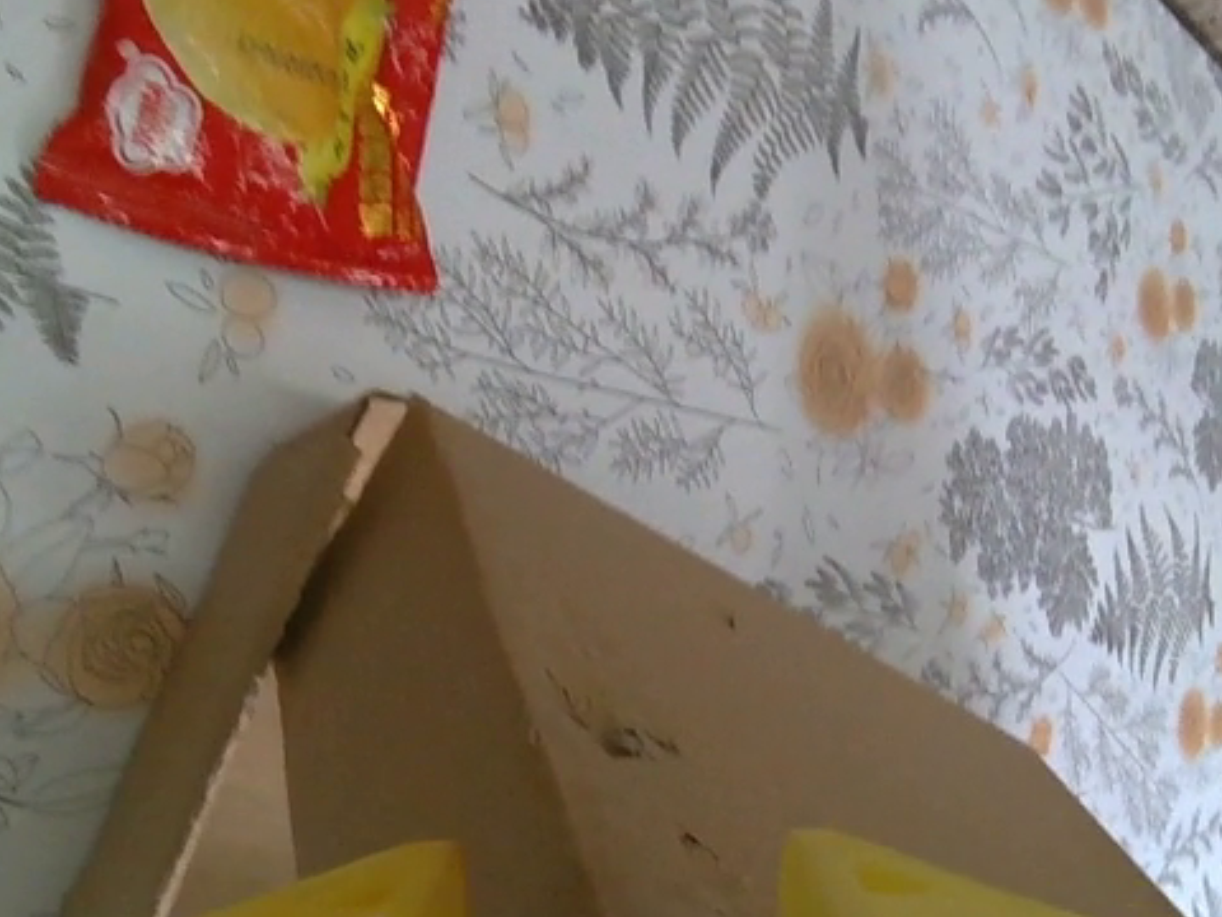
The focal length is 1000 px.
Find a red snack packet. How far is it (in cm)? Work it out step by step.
Position in the image: (255, 75)
Opposite edges: (88, 61), (429, 98)
Apparent size = sqrt((429 - 88)**2 + (98 - 61)**2) = 343 px
True size ~ 8.0 cm
Distance from the camera = focal length * true size / apparent size = 1000 * 8.0 / 343 = 23.3 cm
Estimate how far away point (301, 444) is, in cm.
21.5
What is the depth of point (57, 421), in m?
0.20
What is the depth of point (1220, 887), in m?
0.59
